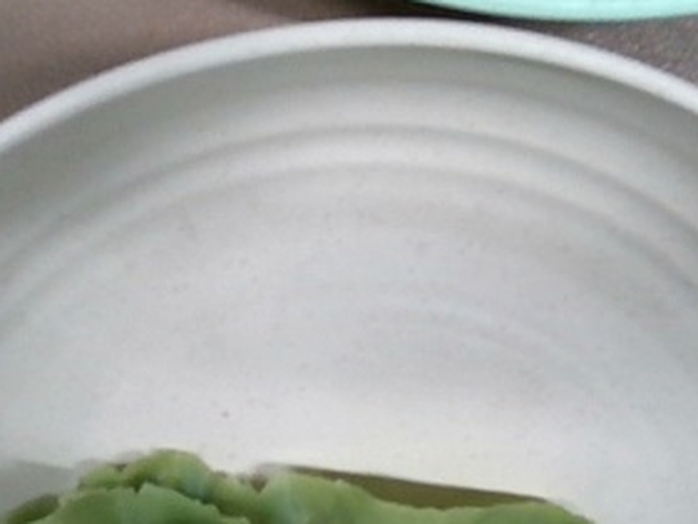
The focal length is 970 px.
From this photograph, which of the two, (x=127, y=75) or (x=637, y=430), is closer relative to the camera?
(x=127, y=75)

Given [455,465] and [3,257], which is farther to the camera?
[455,465]

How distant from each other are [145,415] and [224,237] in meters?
0.031

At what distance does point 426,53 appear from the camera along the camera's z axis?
0.119 m

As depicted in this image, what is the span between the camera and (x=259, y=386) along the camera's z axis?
0.147 m

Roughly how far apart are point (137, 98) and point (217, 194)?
24mm

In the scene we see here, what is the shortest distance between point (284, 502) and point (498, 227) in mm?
52

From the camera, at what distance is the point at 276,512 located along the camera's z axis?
5.59 inches

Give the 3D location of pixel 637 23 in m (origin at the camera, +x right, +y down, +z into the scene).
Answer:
(0.043, -0.035, 0.146)

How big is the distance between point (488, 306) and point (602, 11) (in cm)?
4.8

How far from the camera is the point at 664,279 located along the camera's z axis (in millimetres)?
147

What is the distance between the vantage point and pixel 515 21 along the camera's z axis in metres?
0.139

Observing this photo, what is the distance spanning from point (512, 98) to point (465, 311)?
0.034 metres

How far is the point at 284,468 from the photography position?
0.150 metres

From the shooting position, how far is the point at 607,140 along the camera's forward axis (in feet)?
0.443

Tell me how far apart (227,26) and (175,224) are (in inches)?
1.15

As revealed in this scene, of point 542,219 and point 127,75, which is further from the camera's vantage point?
point 542,219

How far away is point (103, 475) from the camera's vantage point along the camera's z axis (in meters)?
0.146

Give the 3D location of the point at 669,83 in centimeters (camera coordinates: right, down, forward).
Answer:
(4.0, -2.2, 12.3)

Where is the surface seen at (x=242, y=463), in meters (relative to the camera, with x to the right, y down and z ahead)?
(-0.017, 0.032, 0.149)

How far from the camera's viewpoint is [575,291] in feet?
0.484
